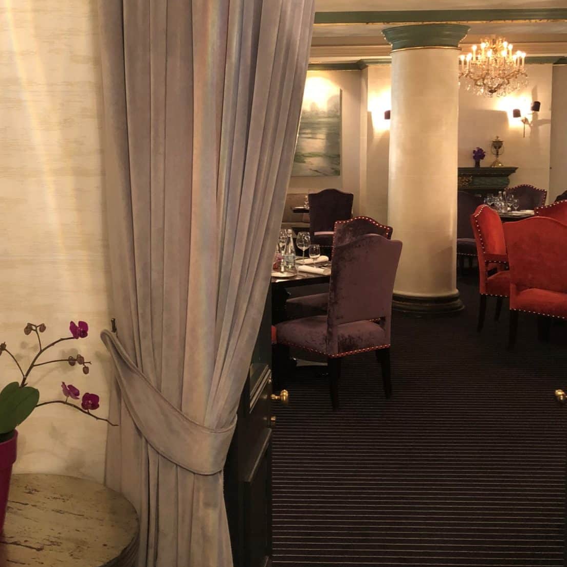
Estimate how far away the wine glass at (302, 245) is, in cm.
584.7
